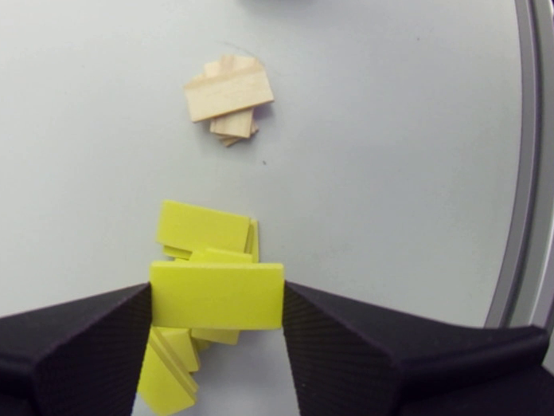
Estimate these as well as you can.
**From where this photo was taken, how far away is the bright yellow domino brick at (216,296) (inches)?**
About 5.5 in from the camera.

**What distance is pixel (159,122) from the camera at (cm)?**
The camera is 17.7 cm from pixel (159,122).

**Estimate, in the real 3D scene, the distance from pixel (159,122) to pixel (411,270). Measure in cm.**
Somewhere around 15.4 cm.

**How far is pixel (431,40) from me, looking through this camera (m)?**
It's about 0.178 m away.

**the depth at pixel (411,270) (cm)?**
The camera is 18.2 cm from pixel (411,270).

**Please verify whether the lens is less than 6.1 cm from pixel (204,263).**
no

